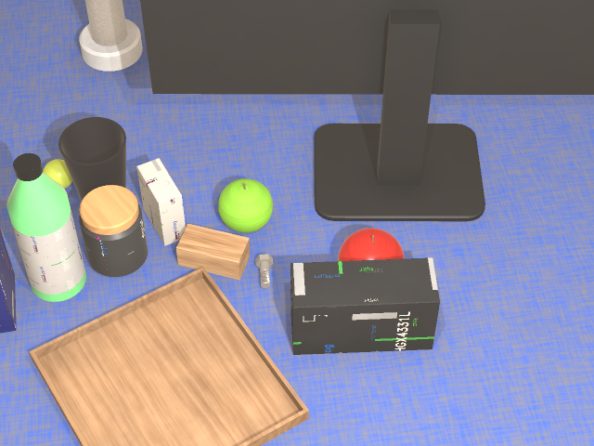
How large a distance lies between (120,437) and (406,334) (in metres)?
0.341

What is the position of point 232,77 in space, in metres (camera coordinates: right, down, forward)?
(-0.078, -0.175, 1.358)

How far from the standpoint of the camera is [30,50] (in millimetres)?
1650

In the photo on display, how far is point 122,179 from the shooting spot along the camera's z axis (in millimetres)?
1422

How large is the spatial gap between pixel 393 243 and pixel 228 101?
0.381 m

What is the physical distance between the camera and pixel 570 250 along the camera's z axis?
4.623 ft

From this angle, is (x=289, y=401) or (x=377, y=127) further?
(x=377, y=127)

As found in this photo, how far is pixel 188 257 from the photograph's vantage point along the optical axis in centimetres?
137.5

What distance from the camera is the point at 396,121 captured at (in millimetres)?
1376

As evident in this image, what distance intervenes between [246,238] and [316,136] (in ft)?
0.721

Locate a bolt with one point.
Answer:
[264, 268]

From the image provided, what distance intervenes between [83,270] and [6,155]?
25.1cm

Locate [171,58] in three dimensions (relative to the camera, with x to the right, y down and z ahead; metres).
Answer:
(-0.149, -0.195, 1.334)

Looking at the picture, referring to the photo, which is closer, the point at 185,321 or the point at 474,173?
the point at 185,321

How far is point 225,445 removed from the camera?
1.230 meters

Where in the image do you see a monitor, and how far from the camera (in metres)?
(379, 62), 1.339 metres

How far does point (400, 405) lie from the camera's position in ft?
4.153

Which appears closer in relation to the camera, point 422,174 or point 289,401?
point 289,401

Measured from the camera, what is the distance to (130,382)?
4.207 feet
